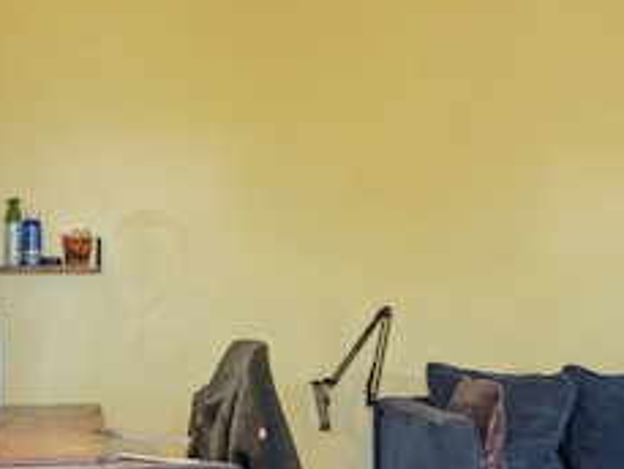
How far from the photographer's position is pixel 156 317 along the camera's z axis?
4275mm

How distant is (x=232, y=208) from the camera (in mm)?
4350

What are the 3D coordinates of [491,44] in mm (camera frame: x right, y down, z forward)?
(713, -749, 4557)

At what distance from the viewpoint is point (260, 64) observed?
4387mm

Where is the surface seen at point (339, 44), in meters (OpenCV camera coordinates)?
(0.10, -0.73, 4.45)

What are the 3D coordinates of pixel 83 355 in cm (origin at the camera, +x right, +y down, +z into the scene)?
(-86, 46, 423)

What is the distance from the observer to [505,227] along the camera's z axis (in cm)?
454

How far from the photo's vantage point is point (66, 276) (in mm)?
4239

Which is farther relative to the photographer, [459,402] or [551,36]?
[551,36]

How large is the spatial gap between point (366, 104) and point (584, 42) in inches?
36.9

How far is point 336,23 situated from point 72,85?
1.04 metres

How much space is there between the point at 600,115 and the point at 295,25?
4.24ft

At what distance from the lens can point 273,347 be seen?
436cm

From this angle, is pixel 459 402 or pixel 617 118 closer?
pixel 459 402

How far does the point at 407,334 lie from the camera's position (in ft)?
14.6

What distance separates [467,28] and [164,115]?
1248 mm

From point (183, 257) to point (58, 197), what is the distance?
517mm

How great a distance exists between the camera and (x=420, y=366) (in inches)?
175

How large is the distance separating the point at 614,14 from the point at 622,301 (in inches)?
45.6

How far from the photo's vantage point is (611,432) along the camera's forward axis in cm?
409
